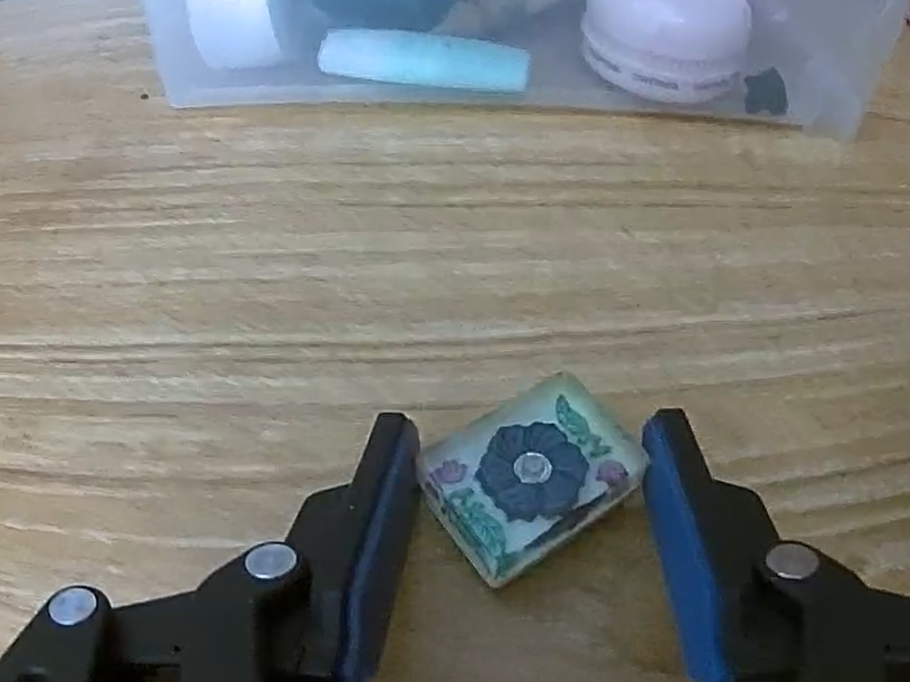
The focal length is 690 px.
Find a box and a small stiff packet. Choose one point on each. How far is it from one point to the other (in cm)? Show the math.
Box: pixel (779, 27), depth ≈ 20.8 cm
Small stiff packet: pixel (543, 465), depth ≈ 11.7 cm
Offset across the image ≈ 13.7 cm
Depth offset = 20.8 - 11.7 = 9.1 cm
Straight-line distance = √(offset across the image² + depth offset²) = √(13.7² + 9.1²) = 16.4 cm
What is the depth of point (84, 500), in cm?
11.4
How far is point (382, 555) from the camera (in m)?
0.088
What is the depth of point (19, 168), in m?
0.182
